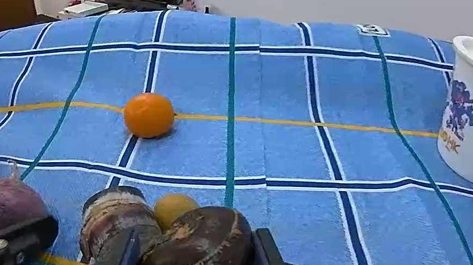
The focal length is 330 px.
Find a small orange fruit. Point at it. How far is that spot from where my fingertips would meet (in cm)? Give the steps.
Where the fingertips would meet: at (193, 243), depth ≈ 12.9 cm
Small orange fruit: at (147, 113), depth ≈ 25.5 cm
Forward = object depth - fingertip depth = 25.5 - 12.9 = 12.6 cm
Right of the fingertips ≈ -3.5 cm
Down from the fingertips ≈ -6.7 cm
Distance = sqrt(forward^2 + right^2 + down^2) = sqrt(12.6^2 + (-3.5)^2 + (-6.7)^2) = 14.7 cm
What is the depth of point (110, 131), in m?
0.27
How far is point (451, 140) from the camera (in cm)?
20.8
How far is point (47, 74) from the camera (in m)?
0.33
